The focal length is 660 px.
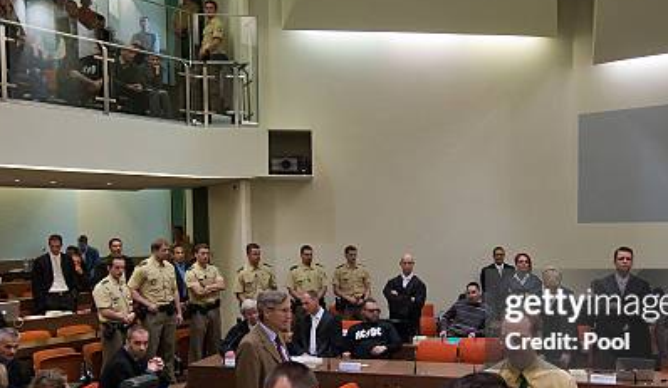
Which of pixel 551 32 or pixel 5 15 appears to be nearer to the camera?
pixel 5 15

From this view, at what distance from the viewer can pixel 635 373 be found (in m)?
4.94

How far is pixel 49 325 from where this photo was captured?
8265 mm

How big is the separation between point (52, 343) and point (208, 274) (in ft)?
6.80

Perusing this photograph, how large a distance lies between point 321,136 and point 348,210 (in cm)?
126

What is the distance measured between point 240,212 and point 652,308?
6.88 m

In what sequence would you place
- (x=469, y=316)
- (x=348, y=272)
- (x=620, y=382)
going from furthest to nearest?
(x=348, y=272), (x=469, y=316), (x=620, y=382)

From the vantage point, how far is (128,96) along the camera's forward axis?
8.82 m

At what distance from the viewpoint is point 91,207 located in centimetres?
1435

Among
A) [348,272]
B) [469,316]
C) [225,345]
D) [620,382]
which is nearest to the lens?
[620,382]

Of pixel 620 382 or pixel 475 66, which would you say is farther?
pixel 475 66

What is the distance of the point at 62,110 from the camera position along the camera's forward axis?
7.95m

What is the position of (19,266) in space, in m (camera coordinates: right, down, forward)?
(-5.95, 1.39, 13.19)

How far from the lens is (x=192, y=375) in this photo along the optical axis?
20.3 ft

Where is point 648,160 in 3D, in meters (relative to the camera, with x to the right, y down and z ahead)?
(1.59, -0.17, 3.24)

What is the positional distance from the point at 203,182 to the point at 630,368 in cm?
746

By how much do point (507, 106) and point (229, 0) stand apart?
15.9ft

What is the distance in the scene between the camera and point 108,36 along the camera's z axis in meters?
8.69

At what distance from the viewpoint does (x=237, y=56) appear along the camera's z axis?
1026 cm

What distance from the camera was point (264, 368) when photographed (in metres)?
3.62

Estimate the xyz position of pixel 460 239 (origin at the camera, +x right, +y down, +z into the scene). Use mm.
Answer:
(2025, 723, 10459)

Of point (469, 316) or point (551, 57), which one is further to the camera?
point (551, 57)

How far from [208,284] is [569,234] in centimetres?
542
